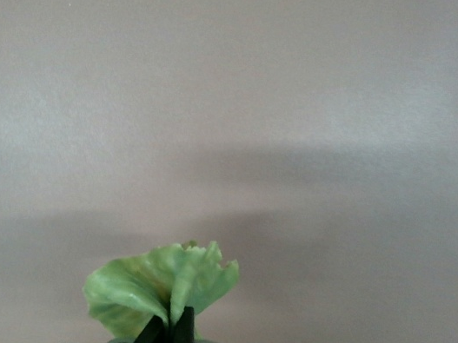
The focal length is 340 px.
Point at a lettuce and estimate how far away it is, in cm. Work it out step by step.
Pixel: (171, 278)
Opposite edges: (89, 309), (236, 263)
Size in the image = √((236 - 89)² + (309 - 263)²) = 154 px
Physical size ≈ 6.9 cm
Distance from the camera = focal length × physical size / size in the image = 340 × 6.9 / 154 = 15.2 cm
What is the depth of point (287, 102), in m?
0.27
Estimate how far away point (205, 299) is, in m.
0.15
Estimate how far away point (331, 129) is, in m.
0.28
